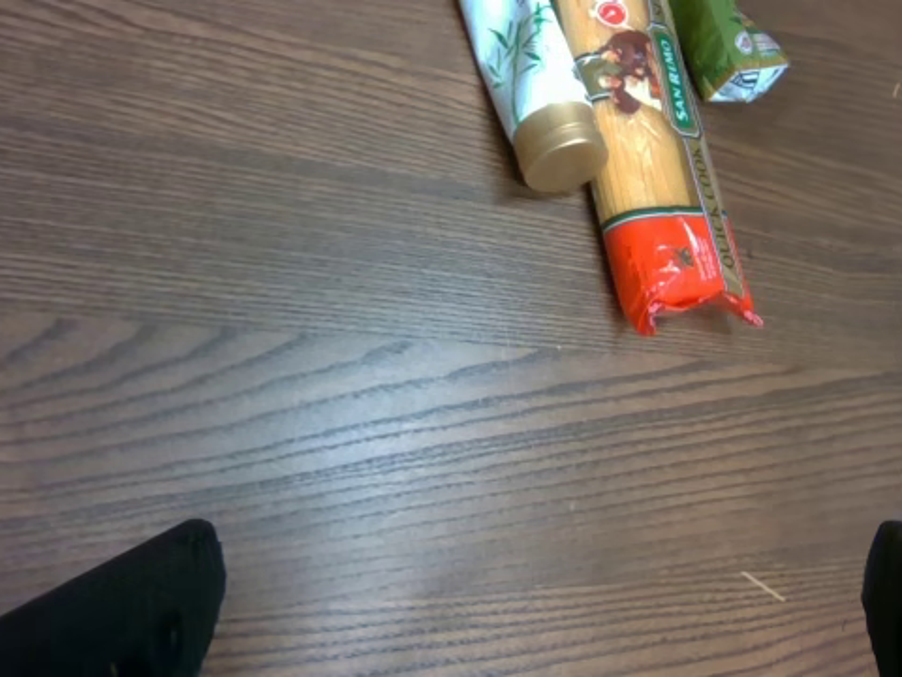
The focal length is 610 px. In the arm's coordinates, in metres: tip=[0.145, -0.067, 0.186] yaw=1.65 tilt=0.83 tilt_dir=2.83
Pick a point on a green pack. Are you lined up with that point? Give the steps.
Green pack: at (739, 62)
Where the gripper would land, going straight down: (358, 533)
Offset right in the picture ≈ 0.204 m
Offset up in the picture ≈ 0.288 m
Picture right, in the arm's axes = (cos(yaw), sin(yaw)) = (cos(1.65), sin(1.65)) = (-0.079, 0.997)
Picture up, in the arm's axes = (-sin(yaw), cos(yaw)) = (-0.997, -0.079)
Move = offset right · picture right + offset up · picture up = 0.204 · (-0.079, 0.997) + 0.288 · (-0.997, -0.079) = (-0.303, 0.181) m
Target = tip + move = (0.145, -0.067) + (-0.303, 0.181) = (-0.158, 0.114) m
Length of the move = √((-0.303)² + 0.181²) = 0.353 m
Lined up (within 0.02 m)? 0.353 ≥ 0.02, so no
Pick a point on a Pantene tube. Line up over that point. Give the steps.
Pantene tube: at (521, 49)
Where the gripper would land, going straight down: (358, 533)
Offset right in the picture ≈ 0.059 m
Offset up in the picture ≈ 0.253 m
Picture right, in the arm's axes = (cos(yaw), sin(yaw)) = (cos(1.65), sin(1.65)) = (-0.079, 0.997)
Picture up, in the arm's axes = (-sin(yaw), cos(yaw)) = (-0.997, -0.079)
Move = offset right · picture right + offset up · picture up = 0.059 · (-0.079, 0.997) + 0.253 · (-0.997, -0.079) = (-0.257, 0.039) m
Target = tip + move = (0.145, -0.067) + (-0.257, 0.039) = (-0.112, -0.028) m
Length of the move = √((-0.257)² + 0.039²) = 0.260 m
Lined up before moving (within 0.02 m)? 0.260 ≥ 0.02, so no
